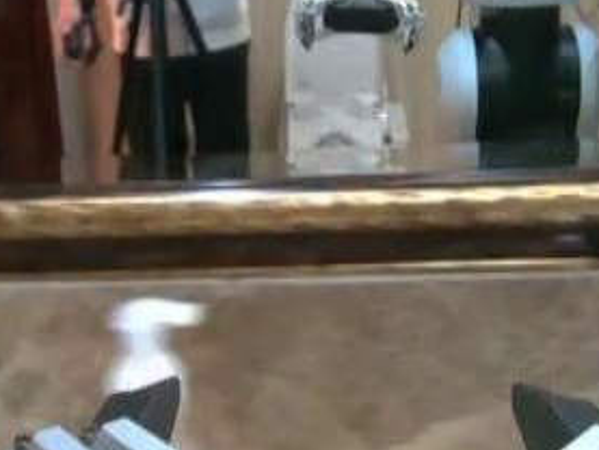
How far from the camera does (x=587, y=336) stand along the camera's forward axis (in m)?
0.450

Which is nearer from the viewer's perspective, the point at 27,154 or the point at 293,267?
the point at 293,267

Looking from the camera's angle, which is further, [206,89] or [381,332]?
[206,89]

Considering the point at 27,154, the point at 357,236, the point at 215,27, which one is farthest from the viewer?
the point at 27,154

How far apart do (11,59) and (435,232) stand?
4.985 ft

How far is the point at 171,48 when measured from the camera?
141.8 cm

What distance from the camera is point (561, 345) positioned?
1.484 ft

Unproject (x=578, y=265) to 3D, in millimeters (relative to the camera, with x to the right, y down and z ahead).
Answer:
(176, 19, 445)

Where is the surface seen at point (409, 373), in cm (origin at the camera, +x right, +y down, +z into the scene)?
(7.2, 7.2, 46.5)

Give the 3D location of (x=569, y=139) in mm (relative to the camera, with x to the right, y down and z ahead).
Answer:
(392, -94, 1013)

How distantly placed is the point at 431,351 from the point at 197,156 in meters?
1.131

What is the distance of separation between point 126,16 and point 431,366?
3.681 feet

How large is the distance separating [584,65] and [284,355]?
0.751 metres

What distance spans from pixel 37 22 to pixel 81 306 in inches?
54.14

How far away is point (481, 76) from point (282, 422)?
26.27 inches

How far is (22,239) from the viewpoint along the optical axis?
46.7 centimetres

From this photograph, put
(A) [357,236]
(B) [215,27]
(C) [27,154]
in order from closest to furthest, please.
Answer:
(A) [357,236]
(B) [215,27]
(C) [27,154]

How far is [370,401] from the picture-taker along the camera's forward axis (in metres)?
0.471

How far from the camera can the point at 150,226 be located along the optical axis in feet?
1.501

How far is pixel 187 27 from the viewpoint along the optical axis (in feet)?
4.583

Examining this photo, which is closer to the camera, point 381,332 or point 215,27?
point 381,332

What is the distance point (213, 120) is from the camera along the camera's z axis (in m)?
1.506

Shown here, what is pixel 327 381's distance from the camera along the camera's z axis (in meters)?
0.471
